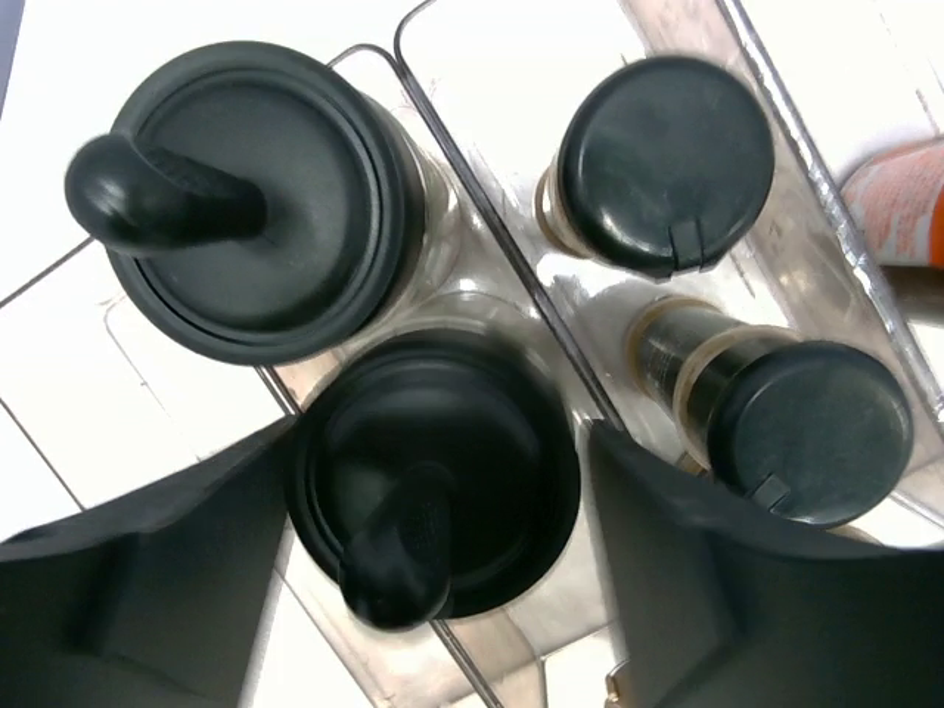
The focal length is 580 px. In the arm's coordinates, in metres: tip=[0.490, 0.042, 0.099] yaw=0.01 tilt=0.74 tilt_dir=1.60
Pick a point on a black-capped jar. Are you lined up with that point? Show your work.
Black-capped jar: at (434, 515)
Where the gripper would land if it went straight down: (444, 429)
Offset right in the image ≈ 0.002 m
Offset up in the image ≈ 0.000 m
Image right, in the arm's axes = (cos(yaw), sin(yaw)) = (cos(0.01), sin(0.01)) = (1.000, 0.010)
Image up, in the arm's axes = (-sin(yaw), cos(yaw)) = (-0.010, 1.000)
Move = offset right × image right + offset up × image up = 0.002 × (1.000, 0.010) + 0.000 × (-0.010, 1.000) = (0.002, 0.000) m
Goal = tip + move = (0.490, 0.042) + (0.002, 0.000) = (0.492, 0.042) m
Length of the move = √(0.002² + 0.000²) = 0.002 m
Lined up (within 0.02 m)? 0.002 < 0.02, so yes
